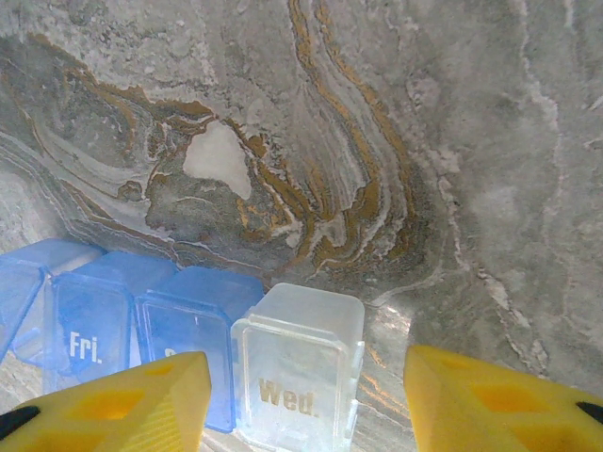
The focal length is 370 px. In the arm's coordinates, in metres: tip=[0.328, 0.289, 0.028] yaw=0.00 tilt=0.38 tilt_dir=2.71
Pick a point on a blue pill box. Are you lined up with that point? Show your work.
Blue pill box: pixel (187, 314)
Going straight down, the gripper lands at: (306, 365)
Offset right in the image ≈ -0.028 m
Offset up in the image ≈ 0.014 m
Image right, in the arm's axes = (cos(yaw), sin(yaw)) = (cos(0.00), sin(0.00)) = (1.000, 0.000)
Image up, in the arm's axes = (-sin(yaw), cos(yaw)) = (0.000, 1.000)
Move = offset right × image right + offset up × image up = -0.028 × (1.000, 0.000) + 0.014 × (0.000, 1.000) = (-0.028, 0.014) m
New position = tip + move = (0.328, 0.289) + (-0.028, 0.014) = (0.300, 0.303) m
Distance to move = √((-0.028)² + 0.014²) = 0.031 m
Lined up (within 0.02 m)? 0.031 ≥ 0.02, so no
